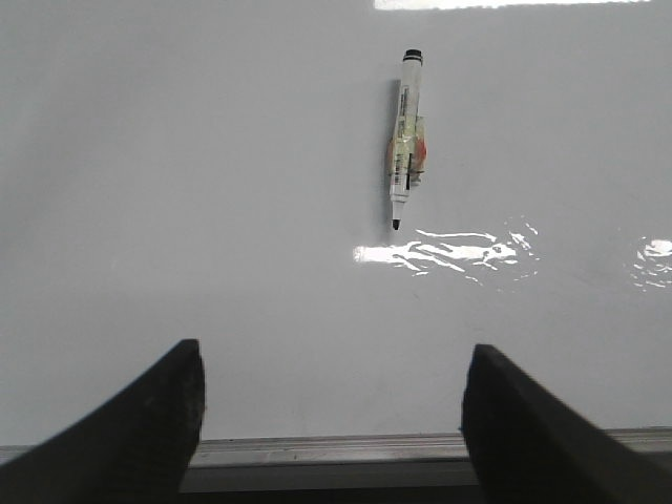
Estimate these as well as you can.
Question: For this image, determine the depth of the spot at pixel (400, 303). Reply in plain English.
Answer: The distance between the lens and the spot at pixel (400, 303) is 40.1 centimeters.

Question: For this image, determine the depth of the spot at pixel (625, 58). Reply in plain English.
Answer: The distance between the lens and the spot at pixel (625, 58) is 42.3 centimeters.

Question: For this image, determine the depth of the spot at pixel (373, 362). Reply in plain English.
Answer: The distance between the lens and the spot at pixel (373, 362) is 39.7 centimeters.

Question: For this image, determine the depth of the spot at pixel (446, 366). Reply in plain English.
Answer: The distance between the lens and the spot at pixel (446, 366) is 39.8 centimeters.

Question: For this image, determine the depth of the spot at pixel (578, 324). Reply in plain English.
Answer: The distance between the lens and the spot at pixel (578, 324) is 40.5 centimeters.

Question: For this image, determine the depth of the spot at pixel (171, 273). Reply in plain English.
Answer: The distance between the lens and the spot at pixel (171, 273) is 39.9 centimeters.

